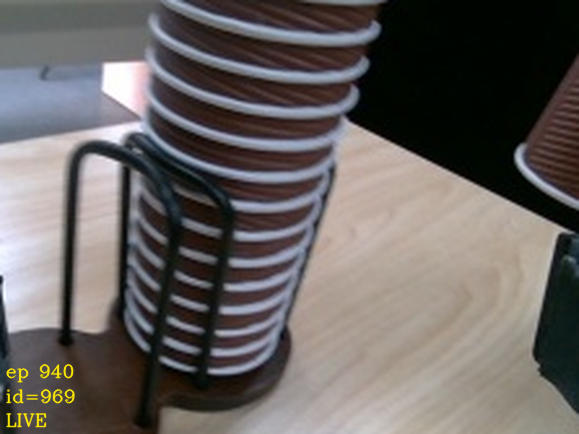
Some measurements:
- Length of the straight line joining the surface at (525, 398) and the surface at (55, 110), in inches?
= 81.6
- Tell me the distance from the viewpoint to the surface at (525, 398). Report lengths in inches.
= 14.0
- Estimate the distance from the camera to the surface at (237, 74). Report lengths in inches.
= 7.9
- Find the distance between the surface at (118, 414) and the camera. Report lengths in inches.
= 9.8
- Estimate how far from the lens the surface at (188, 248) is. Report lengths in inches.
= 9.5
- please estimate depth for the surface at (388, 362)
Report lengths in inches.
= 13.8
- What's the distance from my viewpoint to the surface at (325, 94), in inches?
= 8.5
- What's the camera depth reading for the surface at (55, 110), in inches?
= 81.6
